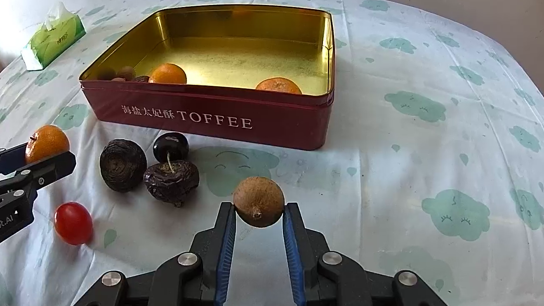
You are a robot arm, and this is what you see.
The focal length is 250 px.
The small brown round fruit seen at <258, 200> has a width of 24 mm.
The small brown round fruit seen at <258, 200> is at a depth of 113 mm.
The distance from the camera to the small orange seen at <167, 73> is 219 mm.
